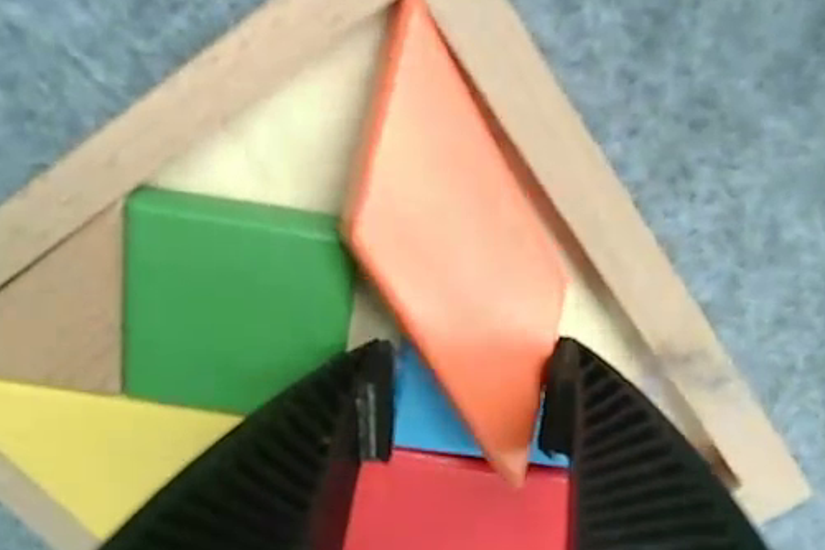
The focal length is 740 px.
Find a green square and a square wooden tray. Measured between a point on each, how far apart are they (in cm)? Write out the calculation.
Green square: at (231, 300), depth ≈ 11.5 cm
Square wooden tray: at (580, 175), depth ≈ 11.0 cm
Gap in the image plane ≈ 5.7 cm
Depth gap = 11.5 - 11.0 = 0.5 cm
Total distance = sqrt(gap in the image plane^2 + depth gap^2) = sqrt(5.7^2 + 0.5^2) = 5.7 cm
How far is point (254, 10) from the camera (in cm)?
10.8
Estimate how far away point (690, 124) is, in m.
0.116
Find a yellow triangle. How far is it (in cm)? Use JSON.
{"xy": [76, 440], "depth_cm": 12.5}
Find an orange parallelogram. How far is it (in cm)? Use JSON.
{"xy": [447, 241], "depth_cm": 10.8}
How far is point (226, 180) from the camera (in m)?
0.115
